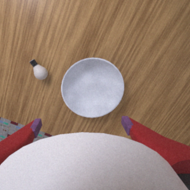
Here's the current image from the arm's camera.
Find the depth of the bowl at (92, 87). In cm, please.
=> around 35.9 cm
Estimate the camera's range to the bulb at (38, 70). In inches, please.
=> around 11.8 in
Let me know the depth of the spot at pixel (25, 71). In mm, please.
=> around 329 mm
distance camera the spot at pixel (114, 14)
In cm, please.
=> around 30.7 cm
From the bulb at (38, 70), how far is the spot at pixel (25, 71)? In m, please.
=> around 0.060 m
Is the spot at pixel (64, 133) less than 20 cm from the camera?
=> no
